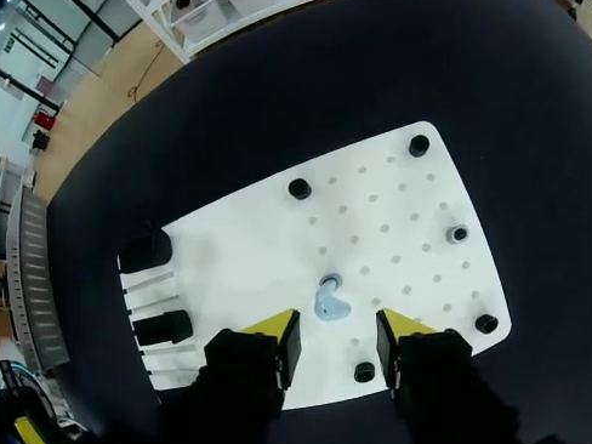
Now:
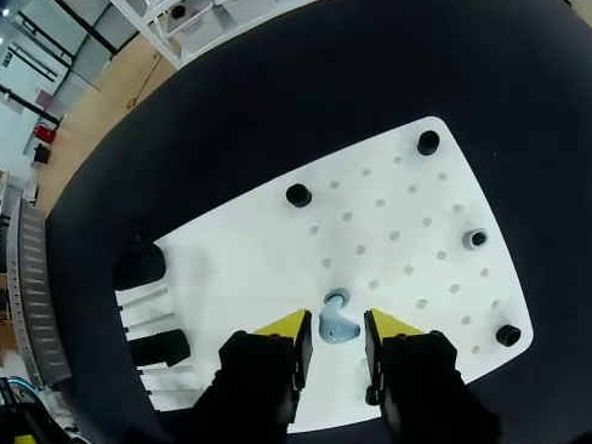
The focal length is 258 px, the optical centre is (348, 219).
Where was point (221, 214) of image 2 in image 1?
[226, 203]
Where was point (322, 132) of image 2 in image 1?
[322, 132]
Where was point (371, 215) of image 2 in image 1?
[365, 209]
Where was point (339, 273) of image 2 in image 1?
[333, 260]
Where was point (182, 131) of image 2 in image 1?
[189, 124]
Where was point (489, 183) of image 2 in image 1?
[474, 184]
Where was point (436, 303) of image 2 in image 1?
[419, 291]
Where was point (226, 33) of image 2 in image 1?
[229, 25]
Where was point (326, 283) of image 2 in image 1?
[322, 268]
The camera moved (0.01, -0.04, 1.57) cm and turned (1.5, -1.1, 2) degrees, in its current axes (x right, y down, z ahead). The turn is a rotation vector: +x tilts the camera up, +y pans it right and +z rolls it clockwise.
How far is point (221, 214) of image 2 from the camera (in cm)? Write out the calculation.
Match in image 1: (226, 203)
Lens distortion: too large to triangulate
Depth by eye ≈ 15.2 cm
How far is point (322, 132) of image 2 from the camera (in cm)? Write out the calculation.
Match in image 1: (322, 132)
Lens distortion: small
Without the rotation = (322, 132) rotated by (-1.5, 1.1, -2) degrees = (324, 140)
Shift in y = 140 - 132 = 8 px, too small to triangulate
Depth by eye ≈ 16.1 cm
